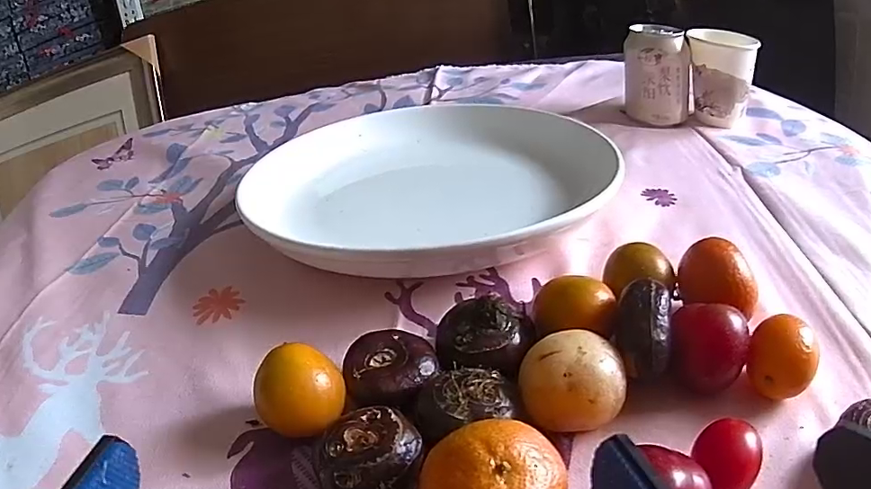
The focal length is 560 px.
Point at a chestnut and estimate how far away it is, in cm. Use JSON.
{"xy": [369, 452], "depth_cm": 18.7}
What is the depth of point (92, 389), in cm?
26.9
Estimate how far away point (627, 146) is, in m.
0.416
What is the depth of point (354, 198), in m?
0.395
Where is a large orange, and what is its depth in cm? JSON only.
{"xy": [494, 481], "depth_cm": 15.0}
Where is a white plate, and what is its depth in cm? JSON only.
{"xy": [414, 189], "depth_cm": 39.3}
